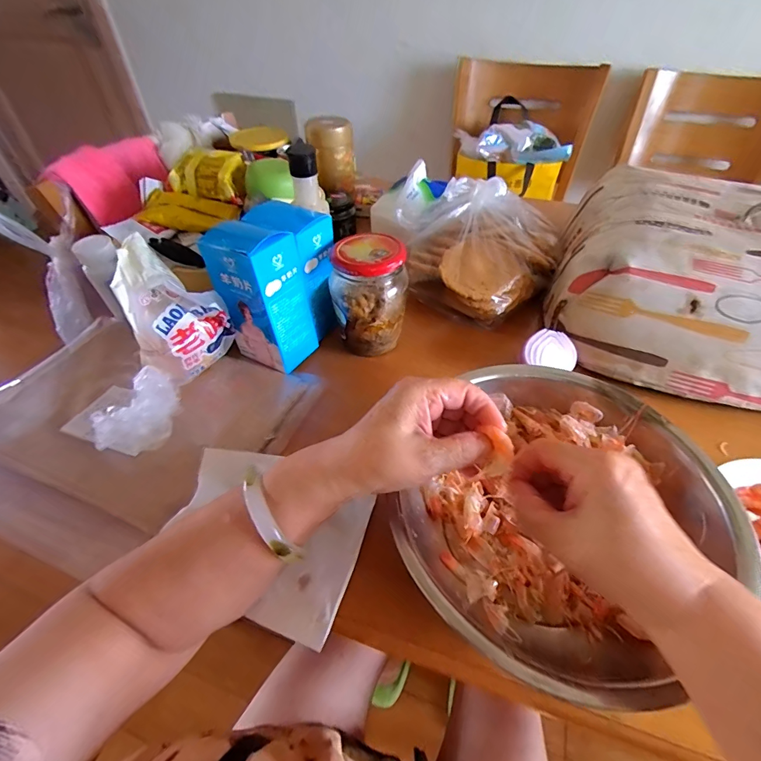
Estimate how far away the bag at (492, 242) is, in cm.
55.4
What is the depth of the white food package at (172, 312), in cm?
41.8
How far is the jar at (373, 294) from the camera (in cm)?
47.1
